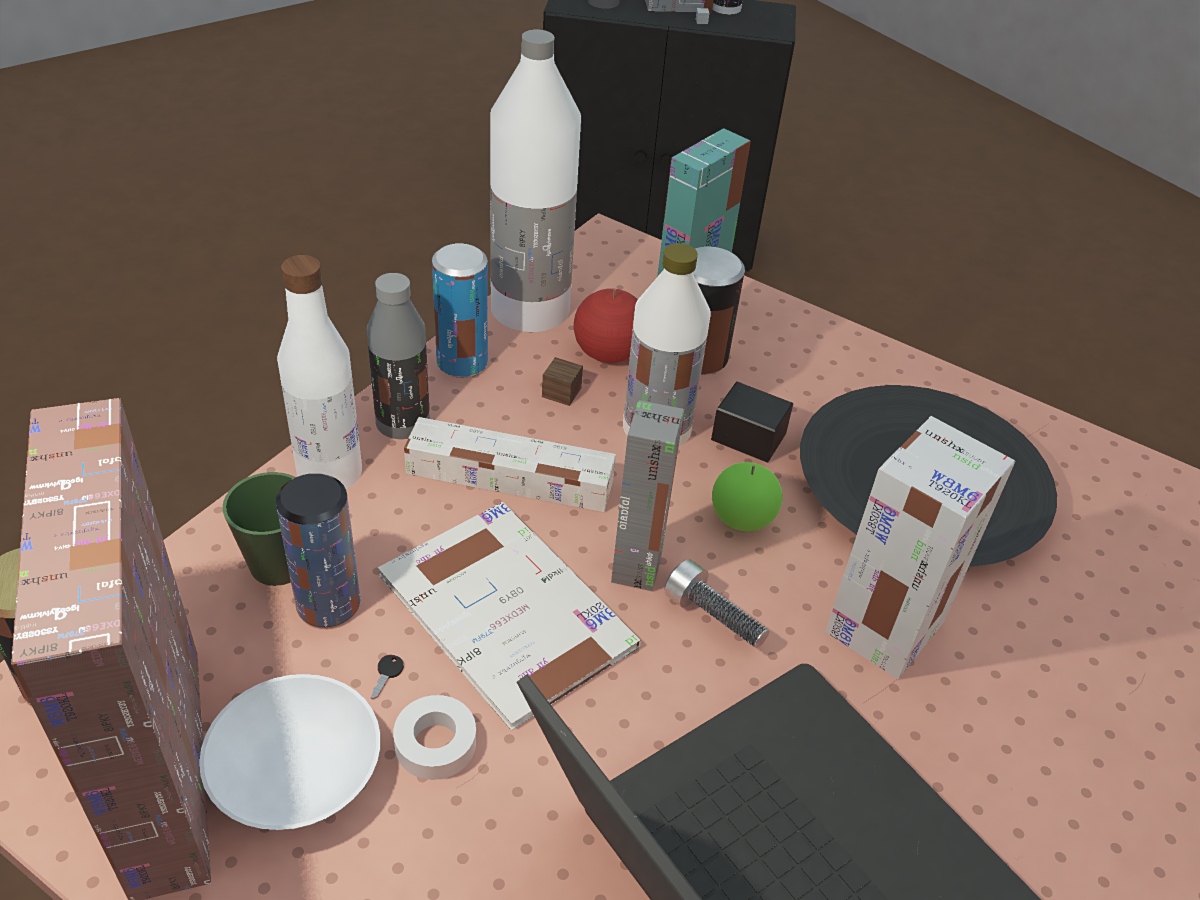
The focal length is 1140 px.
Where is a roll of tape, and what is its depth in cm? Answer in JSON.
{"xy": [439, 757], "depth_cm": 84.3}
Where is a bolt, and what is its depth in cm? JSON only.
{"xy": [712, 602], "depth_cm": 95.6}
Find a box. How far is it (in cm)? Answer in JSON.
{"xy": [111, 648], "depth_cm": 59.4}
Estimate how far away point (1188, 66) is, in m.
3.105
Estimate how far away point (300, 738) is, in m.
0.863
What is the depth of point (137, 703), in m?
0.630
